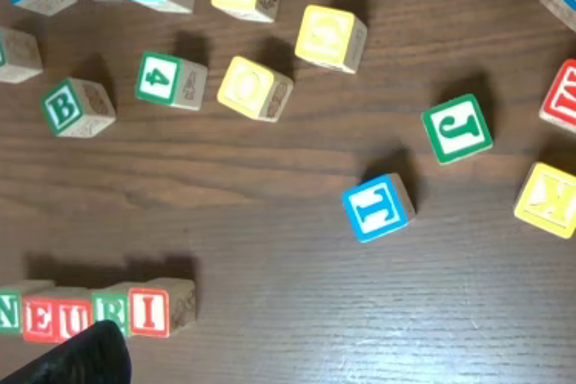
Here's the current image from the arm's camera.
Of the yellow-faced block at <556, 192> or the green-framed cube at <456, 129>, which would a left-moving sweep hit last?
Answer: The green-framed cube
To drag the green-framed cube at <456, 129> toward the centre of the photo, which way should it be pulled, right or left?
Answer: Left
If a robot correctly reported which side of the yellowish block at <331, 43> the yellow-faced block at <556, 192> is on, what did it report, right or left?
Answer: Right
